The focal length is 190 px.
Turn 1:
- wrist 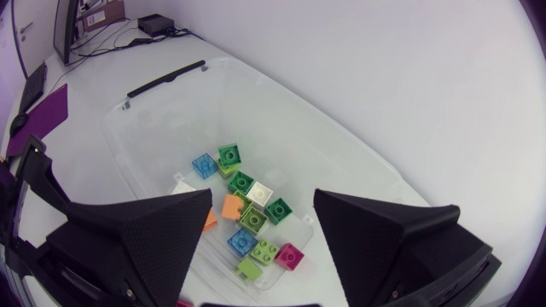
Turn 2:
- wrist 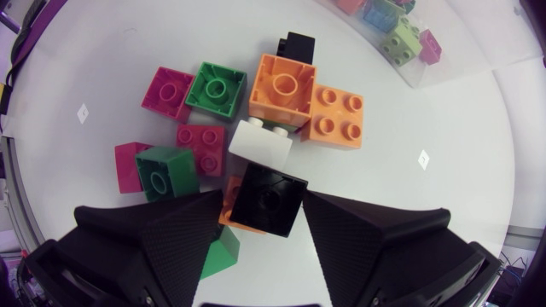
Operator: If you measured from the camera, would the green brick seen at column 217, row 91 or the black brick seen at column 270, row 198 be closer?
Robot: the black brick
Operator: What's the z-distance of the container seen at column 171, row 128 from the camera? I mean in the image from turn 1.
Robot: 9.3 inches
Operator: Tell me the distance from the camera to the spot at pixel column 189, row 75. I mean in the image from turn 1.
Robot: 8.3 inches
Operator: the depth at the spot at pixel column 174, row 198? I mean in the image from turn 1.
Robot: 3.0 inches
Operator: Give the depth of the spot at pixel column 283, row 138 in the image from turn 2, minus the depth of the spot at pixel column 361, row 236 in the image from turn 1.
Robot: 1.8 inches
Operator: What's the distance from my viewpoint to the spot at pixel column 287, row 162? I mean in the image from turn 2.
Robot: 5.4 inches
